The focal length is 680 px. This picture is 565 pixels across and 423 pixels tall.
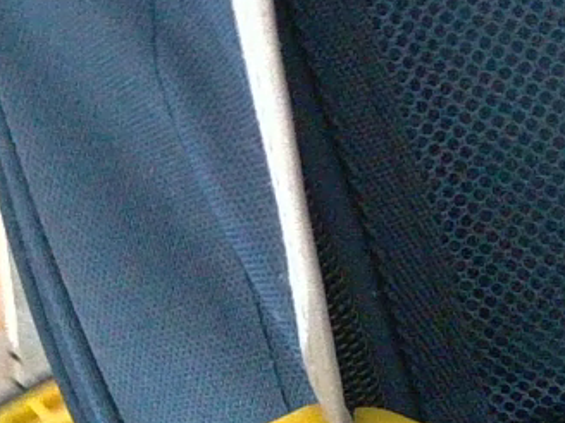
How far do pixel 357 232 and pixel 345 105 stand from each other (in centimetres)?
1.9

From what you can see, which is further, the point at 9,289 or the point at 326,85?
the point at 9,289

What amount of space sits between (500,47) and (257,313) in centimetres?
5.9

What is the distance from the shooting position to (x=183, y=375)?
0.427 feet

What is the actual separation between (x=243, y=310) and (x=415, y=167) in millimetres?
41

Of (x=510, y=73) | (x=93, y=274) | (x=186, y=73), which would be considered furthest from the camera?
(x=93, y=274)

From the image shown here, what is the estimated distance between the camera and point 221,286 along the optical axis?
12.2 cm

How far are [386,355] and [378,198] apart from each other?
24 millimetres

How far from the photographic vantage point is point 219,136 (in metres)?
0.11

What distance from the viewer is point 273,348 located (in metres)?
0.12

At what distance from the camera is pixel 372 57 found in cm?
9.9

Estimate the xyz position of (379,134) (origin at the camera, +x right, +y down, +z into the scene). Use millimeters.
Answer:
(15, -11, 100)

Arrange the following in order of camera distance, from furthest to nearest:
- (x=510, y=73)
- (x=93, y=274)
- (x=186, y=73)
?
(x=93, y=274), (x=186, y=73), (x=510, y=73)

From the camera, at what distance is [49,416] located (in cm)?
22.3

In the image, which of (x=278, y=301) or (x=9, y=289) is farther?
(x=9, y=289)

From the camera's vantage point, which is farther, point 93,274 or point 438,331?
point 93,274

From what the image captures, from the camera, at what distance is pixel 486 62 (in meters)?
0.10

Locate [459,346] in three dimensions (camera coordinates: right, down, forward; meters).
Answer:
(0.027, 0.021, 0.101)

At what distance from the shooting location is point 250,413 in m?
0.12

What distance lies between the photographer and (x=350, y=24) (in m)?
0.10

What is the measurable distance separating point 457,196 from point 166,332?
0.206ft

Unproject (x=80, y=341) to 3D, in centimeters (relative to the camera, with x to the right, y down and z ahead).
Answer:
(-4.1, 2.7, 14.5)
